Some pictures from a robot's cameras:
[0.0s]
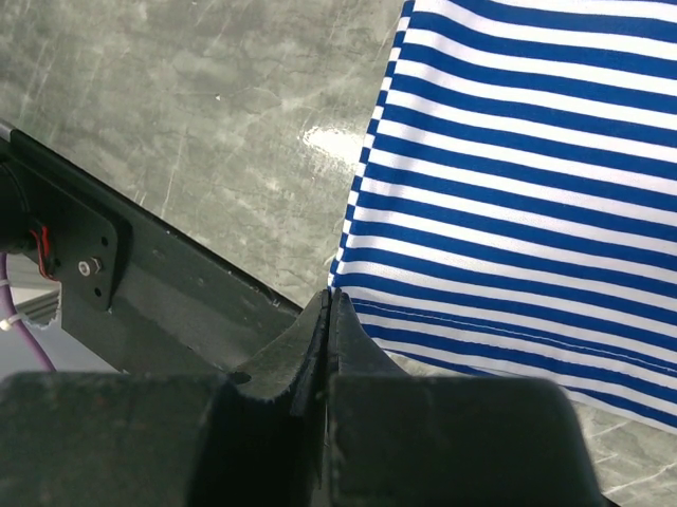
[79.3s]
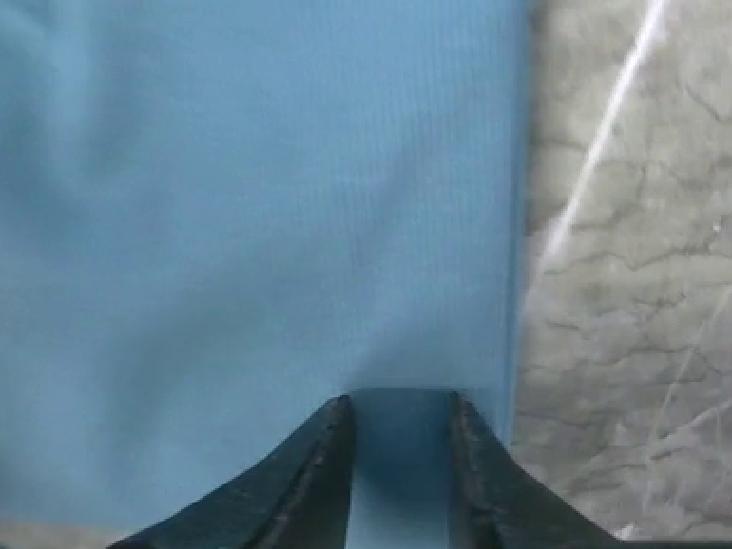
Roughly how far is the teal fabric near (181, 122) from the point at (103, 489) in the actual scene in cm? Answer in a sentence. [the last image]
That's roughly 9.1cm.
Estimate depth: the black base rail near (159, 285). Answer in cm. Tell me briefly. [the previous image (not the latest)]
25.8cm or so.
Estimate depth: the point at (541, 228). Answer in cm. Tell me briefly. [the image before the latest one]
15.6cm from the camera.
